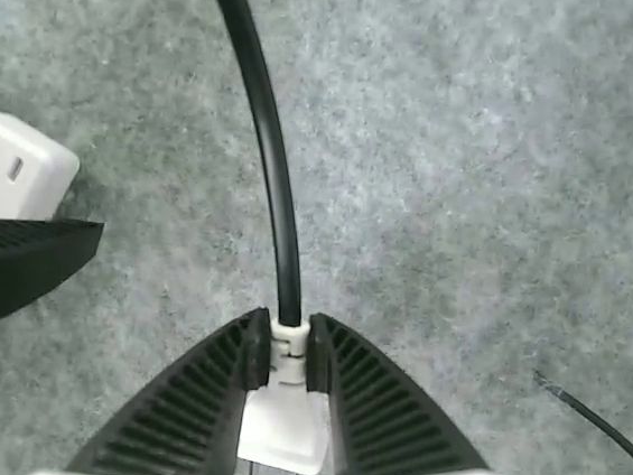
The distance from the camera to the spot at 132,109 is 175 mm.
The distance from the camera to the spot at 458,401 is 191 mm.
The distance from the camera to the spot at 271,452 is 146 mm.
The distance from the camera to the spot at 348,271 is 184 mm.
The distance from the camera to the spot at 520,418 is 192 mm.
